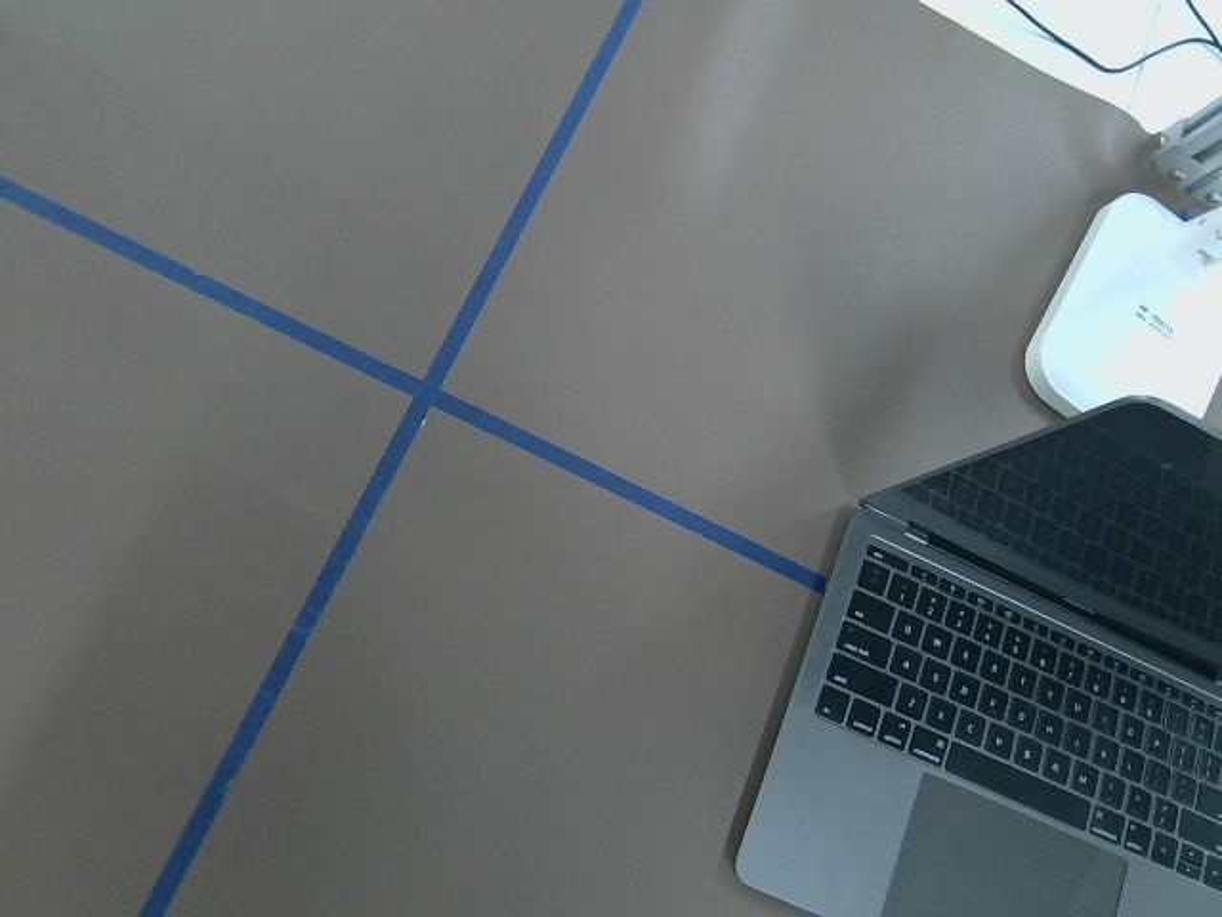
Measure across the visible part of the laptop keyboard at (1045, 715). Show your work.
Physical size ~ 10.2 cm
Edges: (1010, 798), (1078, 640)
Size in the image = sqrt((1078 - 1010)**2 + (798 - 640)**2) = 172 px
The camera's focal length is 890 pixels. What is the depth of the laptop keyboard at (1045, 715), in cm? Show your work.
Depth = focal length * physical size / size in the image = 890 * 10.2 / 172 = 52.8 cm
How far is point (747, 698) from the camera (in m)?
0.482
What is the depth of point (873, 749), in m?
0.483
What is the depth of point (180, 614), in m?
0.432
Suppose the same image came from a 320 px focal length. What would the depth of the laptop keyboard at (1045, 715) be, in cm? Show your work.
Depth = focal length * physical size / size in the image = 320 * 10.2 / 172 = 19.0 cm
